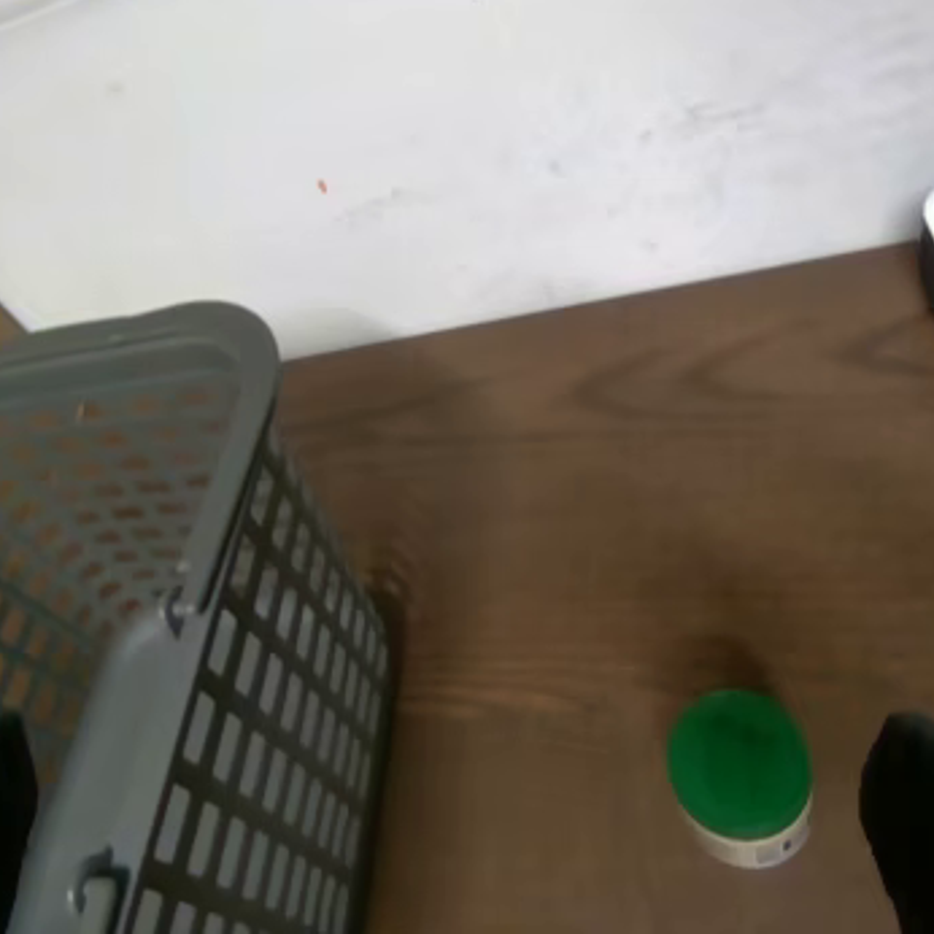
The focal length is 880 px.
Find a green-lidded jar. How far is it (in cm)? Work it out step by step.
Position in the image: (738, 746)
Opposite edges: (670, 780), (811, 780)
Span in pixels = 811 − 670 = 141 px
Physical span ≈ 6.4 cm
Depth = focal length × physical span / span in pixels = 880 × 6.4 / 141 = 39.9 cm
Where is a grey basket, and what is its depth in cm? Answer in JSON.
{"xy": [41, 552], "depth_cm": 57.9}
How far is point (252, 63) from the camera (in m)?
0.600
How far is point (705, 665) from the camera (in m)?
0.525
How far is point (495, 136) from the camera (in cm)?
62.4
